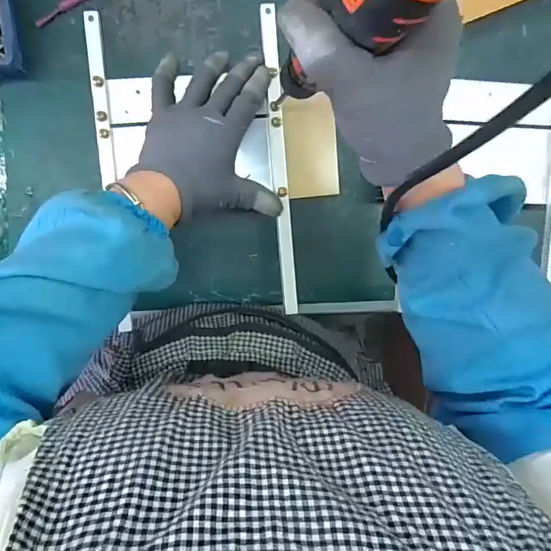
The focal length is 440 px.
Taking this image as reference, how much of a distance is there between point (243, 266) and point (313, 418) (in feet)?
0.909

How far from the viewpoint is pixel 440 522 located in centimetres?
19.1

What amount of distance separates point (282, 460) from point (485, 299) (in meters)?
0.159

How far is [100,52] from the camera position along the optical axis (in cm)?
36.7

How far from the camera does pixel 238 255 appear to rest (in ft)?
1.593

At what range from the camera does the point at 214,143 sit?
366mm

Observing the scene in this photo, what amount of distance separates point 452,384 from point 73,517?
9.47 inches

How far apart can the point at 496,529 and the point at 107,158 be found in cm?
37.0

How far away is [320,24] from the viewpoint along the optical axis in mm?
195

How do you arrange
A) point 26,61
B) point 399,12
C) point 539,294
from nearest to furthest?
1. point 399,12
2. point 539,294
3. point 26,61

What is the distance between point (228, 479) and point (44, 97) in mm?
419

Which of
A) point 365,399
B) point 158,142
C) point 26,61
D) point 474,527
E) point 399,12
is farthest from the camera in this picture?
point 26,61

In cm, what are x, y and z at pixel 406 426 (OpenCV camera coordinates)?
(6.4, 7.4, 23.4)

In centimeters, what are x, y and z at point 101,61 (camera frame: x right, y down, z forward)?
(-15.6, -19.2, 36.8)

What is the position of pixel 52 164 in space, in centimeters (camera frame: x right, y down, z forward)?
(-23.5, -11.7, 43.6)

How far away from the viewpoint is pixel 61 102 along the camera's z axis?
0.430 meters

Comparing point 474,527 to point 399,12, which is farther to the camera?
point 474,527

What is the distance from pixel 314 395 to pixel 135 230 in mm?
155

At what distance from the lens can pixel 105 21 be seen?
41.9 cm

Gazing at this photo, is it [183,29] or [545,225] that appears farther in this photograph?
[545,225]

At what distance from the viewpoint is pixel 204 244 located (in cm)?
47.1

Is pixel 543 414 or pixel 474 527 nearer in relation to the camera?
pixel 474 527

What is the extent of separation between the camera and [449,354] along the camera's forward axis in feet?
0.996
